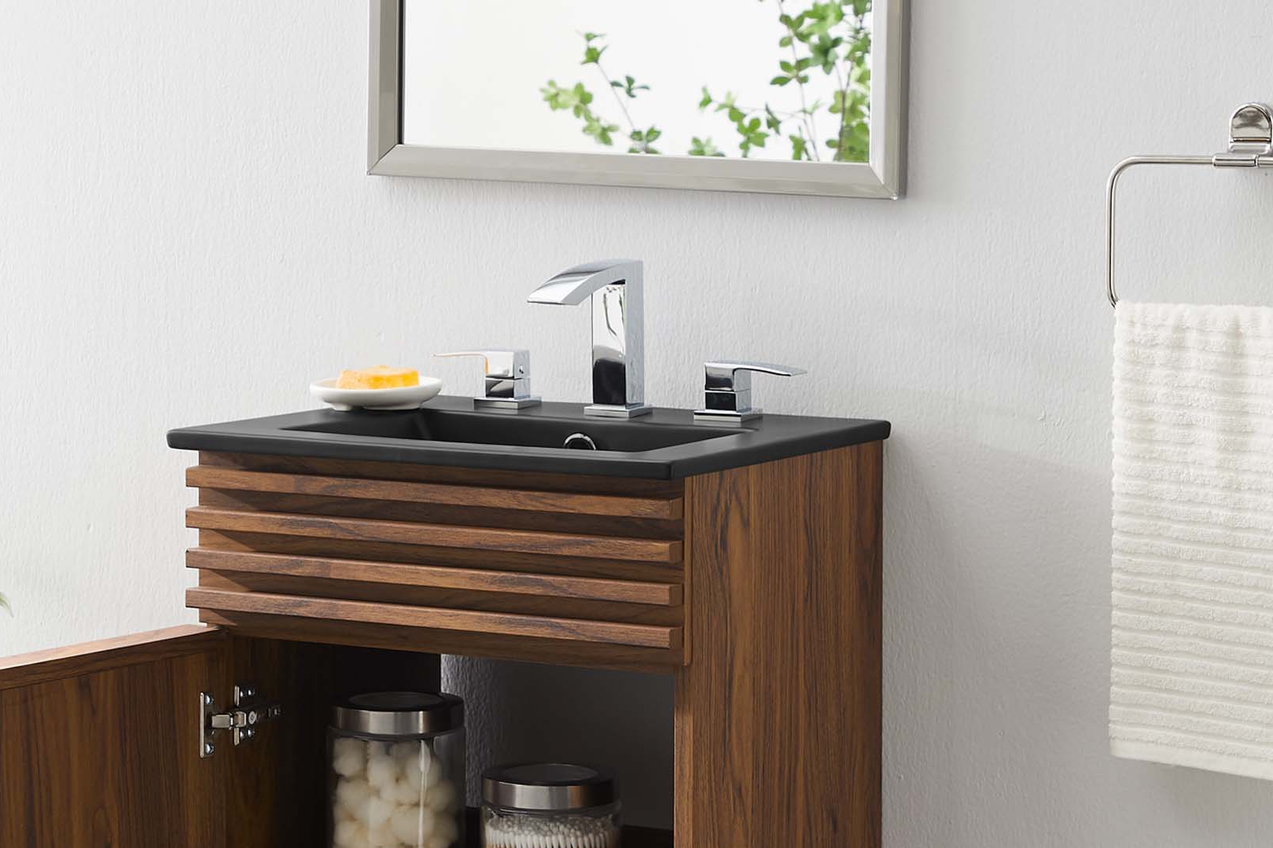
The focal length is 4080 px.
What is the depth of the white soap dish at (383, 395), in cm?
381.1
